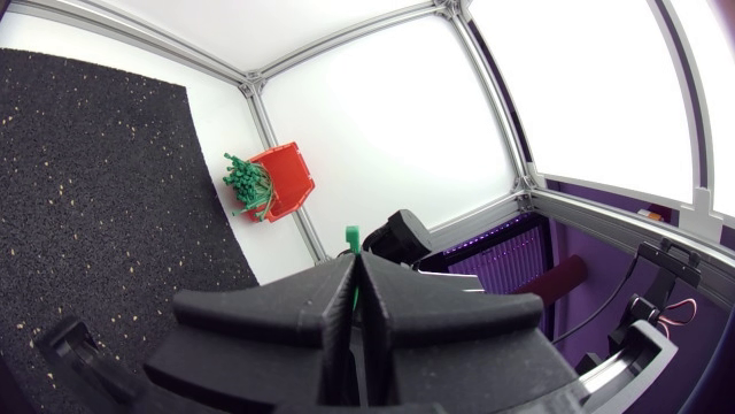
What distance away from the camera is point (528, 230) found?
2.326 m

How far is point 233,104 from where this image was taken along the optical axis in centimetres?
68.1

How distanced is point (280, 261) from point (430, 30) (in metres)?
0.853

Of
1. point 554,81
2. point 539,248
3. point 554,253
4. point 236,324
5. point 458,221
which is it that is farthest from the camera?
point 539,248

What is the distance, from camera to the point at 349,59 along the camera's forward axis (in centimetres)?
77.9

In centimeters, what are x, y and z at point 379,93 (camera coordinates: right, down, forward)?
(7.3, -29.7, 78.8)

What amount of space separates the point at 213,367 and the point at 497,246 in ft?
9.511

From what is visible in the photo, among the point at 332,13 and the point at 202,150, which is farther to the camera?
the point at 332,13

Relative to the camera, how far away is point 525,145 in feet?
2.653

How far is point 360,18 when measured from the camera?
0.713 m

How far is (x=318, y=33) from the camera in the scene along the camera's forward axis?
721 millimetres

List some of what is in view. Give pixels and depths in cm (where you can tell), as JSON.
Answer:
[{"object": "red box", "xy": [287, 178], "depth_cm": 71.1}, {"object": "short green stub", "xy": [351, 239]}]

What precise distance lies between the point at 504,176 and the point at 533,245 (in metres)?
2.298

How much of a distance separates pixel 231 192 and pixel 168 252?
0.255 metres

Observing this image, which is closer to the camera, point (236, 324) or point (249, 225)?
point (236, 324)

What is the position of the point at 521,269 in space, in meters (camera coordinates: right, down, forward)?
(1.890, 0.941, 2.443)

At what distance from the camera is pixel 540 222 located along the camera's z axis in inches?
90.61

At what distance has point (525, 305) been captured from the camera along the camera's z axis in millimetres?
38
